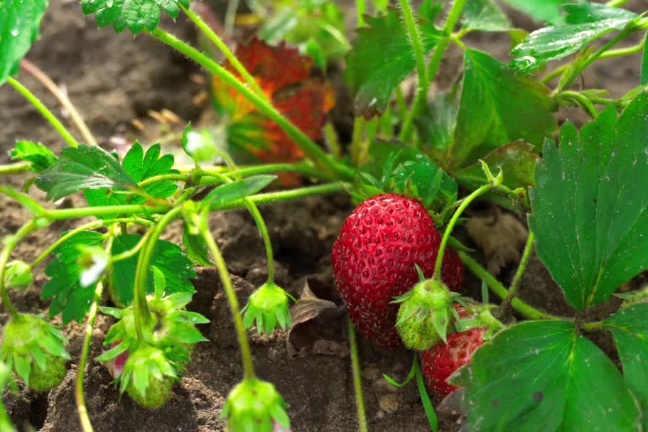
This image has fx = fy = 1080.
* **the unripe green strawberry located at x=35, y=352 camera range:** 8.5 in
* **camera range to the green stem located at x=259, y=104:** 11.0 in
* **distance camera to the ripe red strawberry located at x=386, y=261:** 9.5 in
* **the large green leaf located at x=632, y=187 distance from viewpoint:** 9.0 in
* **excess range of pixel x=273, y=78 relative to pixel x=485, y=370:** 3.8 in
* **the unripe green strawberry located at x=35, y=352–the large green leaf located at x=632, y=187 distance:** 5.1 in
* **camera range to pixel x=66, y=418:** 9.3 in
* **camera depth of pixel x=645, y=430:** 8.4 in
